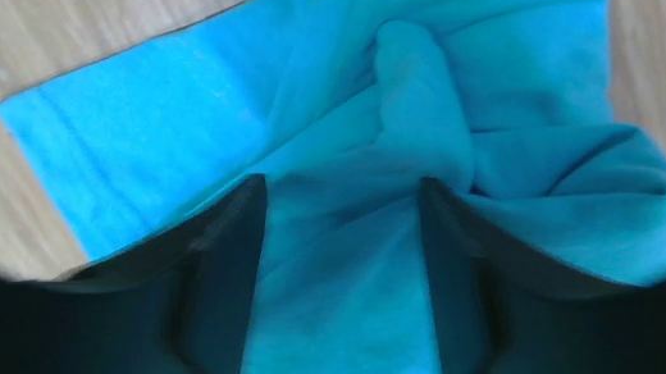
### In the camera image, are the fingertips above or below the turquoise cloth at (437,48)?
Below.

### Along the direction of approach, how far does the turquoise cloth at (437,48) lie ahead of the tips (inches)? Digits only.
1.5

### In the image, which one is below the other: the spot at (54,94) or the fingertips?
The fingertips.

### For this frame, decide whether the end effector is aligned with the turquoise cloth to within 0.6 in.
No.

